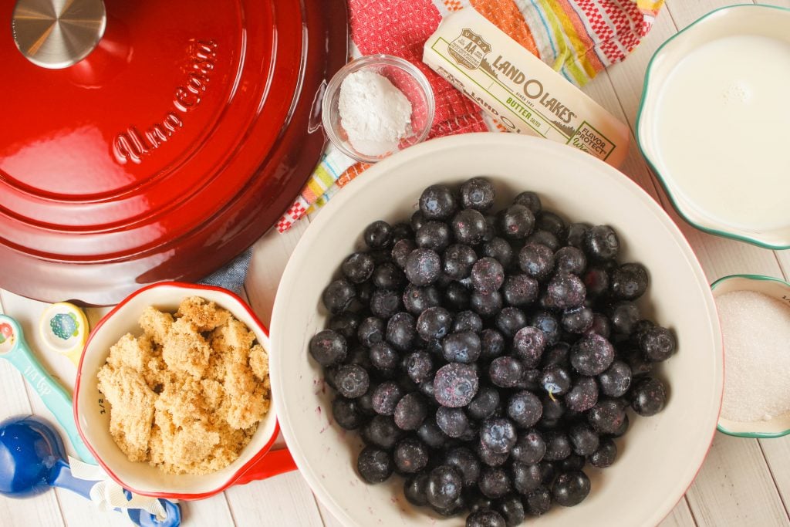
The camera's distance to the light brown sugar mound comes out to forty centimetres.
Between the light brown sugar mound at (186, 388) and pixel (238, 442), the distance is four centimetres.
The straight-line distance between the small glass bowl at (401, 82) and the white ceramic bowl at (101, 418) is twenty-four centimetres.
